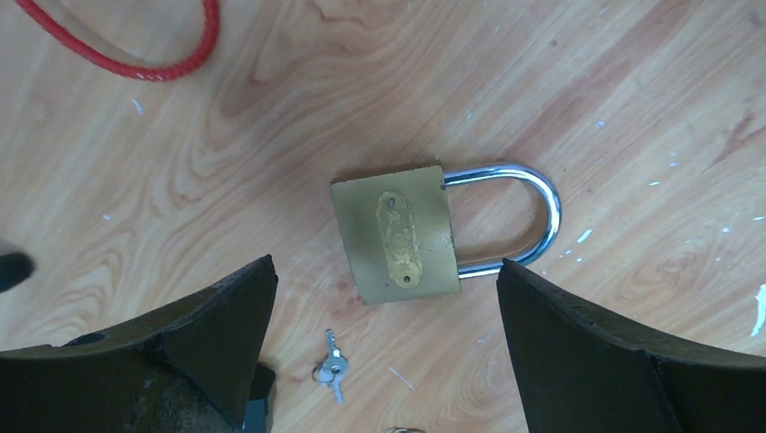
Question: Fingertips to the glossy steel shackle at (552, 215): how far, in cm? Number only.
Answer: 8.4

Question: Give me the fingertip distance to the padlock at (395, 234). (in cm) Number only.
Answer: 3.1

